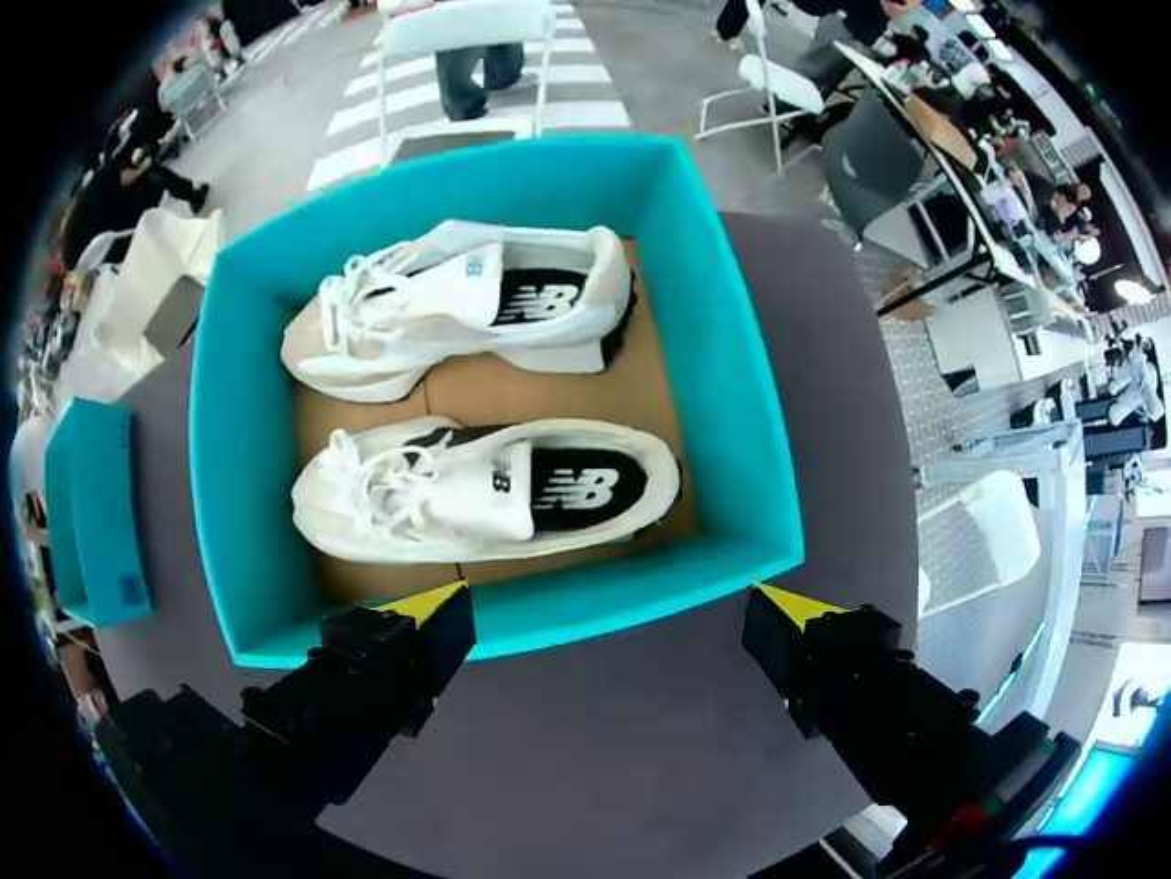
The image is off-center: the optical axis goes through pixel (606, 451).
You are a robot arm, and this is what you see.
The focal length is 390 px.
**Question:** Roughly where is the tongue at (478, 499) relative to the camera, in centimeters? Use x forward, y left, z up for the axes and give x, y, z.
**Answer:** 20.3, 7.4, -2.7

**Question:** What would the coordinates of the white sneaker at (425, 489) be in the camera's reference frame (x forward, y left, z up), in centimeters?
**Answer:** 20.6, 10.9, -2.3

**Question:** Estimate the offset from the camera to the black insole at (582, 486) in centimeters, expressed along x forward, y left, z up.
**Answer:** 26.9, 2.1, -2.5

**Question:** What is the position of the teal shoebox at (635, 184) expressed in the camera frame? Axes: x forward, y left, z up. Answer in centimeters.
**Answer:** 25.3, -1.9, 21.1

